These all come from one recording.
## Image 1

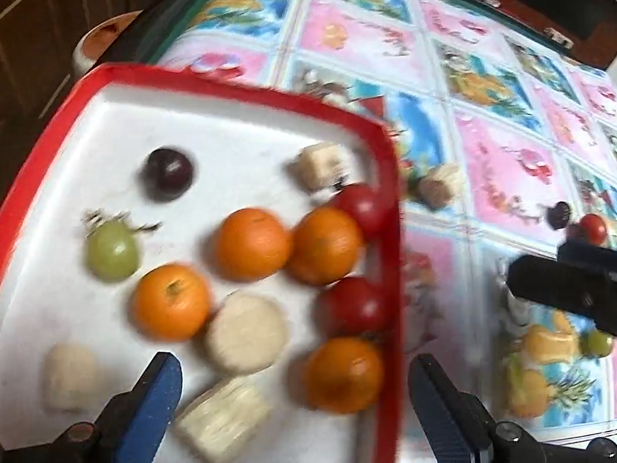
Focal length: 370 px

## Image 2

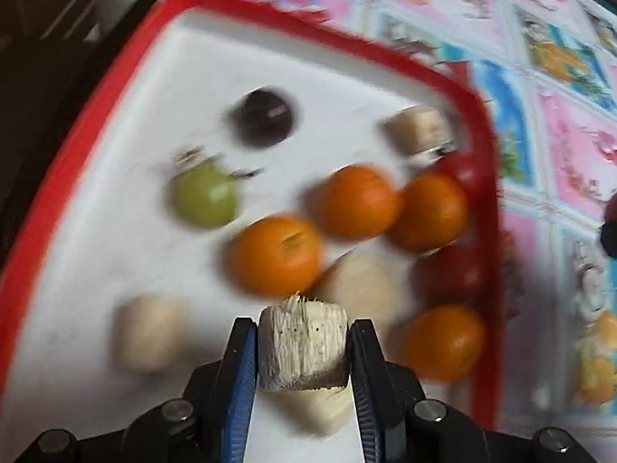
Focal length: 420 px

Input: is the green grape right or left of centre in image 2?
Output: left
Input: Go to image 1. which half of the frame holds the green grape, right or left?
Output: left
